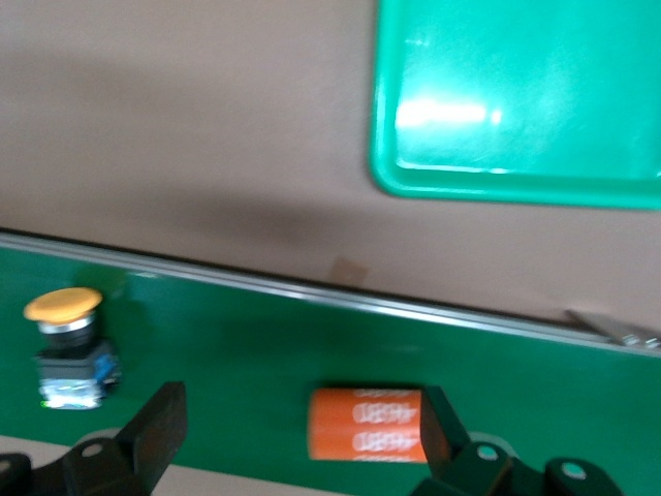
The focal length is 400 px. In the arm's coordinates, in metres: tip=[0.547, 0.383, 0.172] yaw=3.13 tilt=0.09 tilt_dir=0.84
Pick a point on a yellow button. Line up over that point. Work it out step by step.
Yellow button: at (67, 347)
Spot straight below the gripper: (324, 309)
Offset right in the image ≈ -0.170 m
Offset up in the image ≈ -0.022 m
Image right, in the arm's axes = (cos(yaw), sin(yaw)) = (cos(3.13), sin(3.13)) = (-1.000, 0.012)
Image up, in the arm's axes = (-sin(yaw), cos(yaw)) = (-0.012, -1.000)
Move = offset right × image right + offset up × image up = -0.170 × (-1.000, 0.012) + (-0.022) × (-0.012, -1.000) = (0.170, 0.020) m
New position = tip + move = (0.547, 0.383) + (0.170, 0.020) = (0.717, 0.403) m
Distance to move = √(0.170² + 0.020²) = 0.171 m
Lined up to begin with (within 0.02 m)? 0.171 ≥ 0.02, so no
